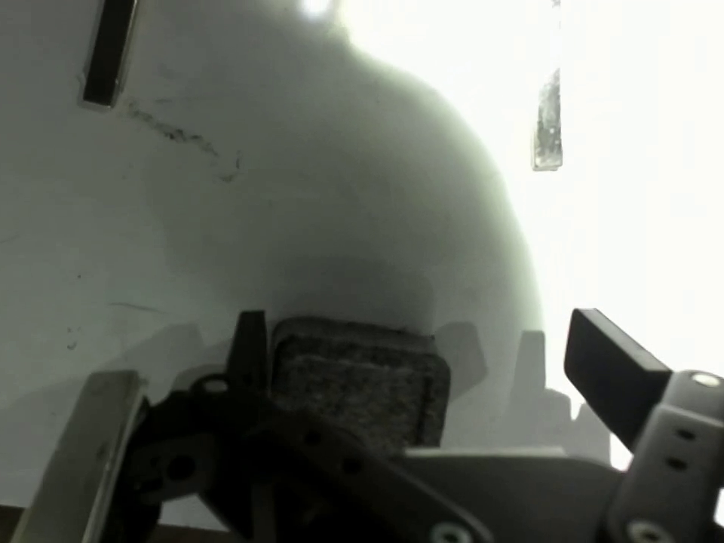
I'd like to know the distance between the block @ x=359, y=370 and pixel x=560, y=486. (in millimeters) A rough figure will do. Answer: 76 mm.
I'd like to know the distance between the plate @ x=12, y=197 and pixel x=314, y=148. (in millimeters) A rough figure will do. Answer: 99 mm.
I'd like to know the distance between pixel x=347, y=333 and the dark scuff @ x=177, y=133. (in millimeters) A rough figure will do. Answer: 85 mm.
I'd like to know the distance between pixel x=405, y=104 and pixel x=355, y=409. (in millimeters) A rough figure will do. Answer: 98 mm.
